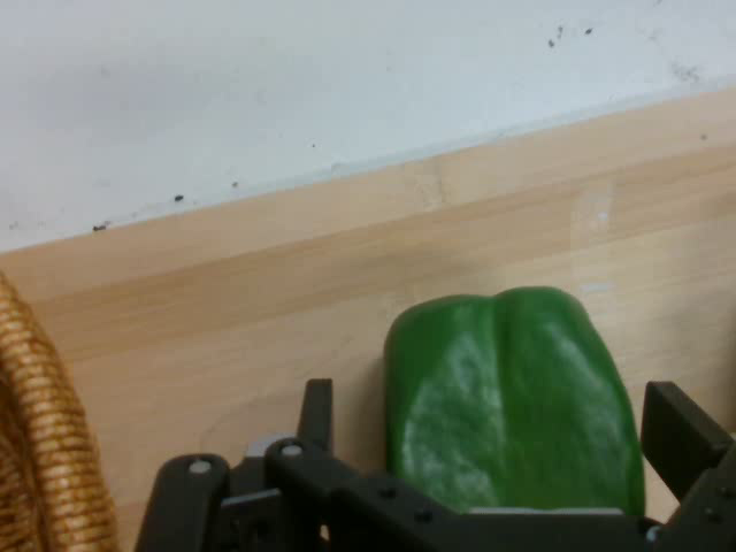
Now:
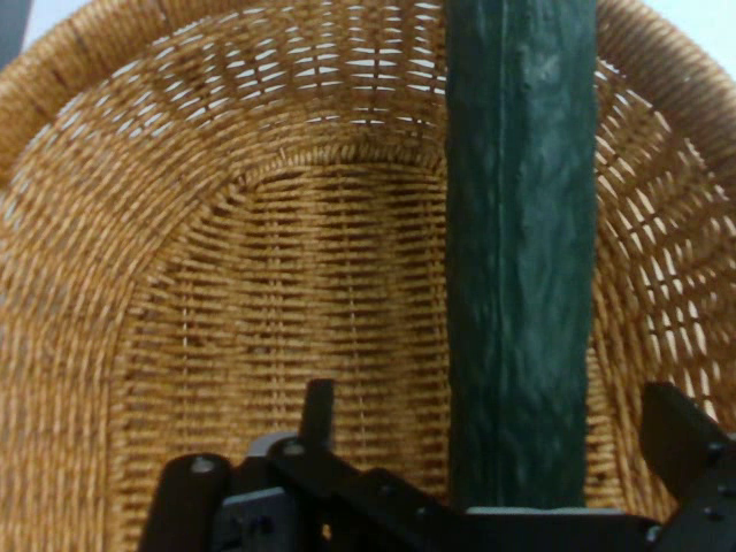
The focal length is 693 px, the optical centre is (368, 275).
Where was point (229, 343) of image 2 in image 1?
out of view
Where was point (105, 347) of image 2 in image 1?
out of view
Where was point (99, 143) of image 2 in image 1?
out of view
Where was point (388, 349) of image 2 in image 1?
out of view
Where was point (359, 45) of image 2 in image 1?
out of view
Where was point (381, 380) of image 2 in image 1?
out of view
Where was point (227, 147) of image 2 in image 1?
out of view
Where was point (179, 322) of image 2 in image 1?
out of view
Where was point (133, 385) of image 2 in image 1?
out of view
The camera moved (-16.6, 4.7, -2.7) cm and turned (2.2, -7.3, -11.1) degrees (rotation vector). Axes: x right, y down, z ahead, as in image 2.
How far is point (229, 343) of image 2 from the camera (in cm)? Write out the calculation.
Match in image 1: out of view, so can't triangulate
Depth by eye ~ 25.7 cm
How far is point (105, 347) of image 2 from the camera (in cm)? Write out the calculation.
Match in image 1: out of view, so can't triangulate
Depth by eye ~ 25.3 cm
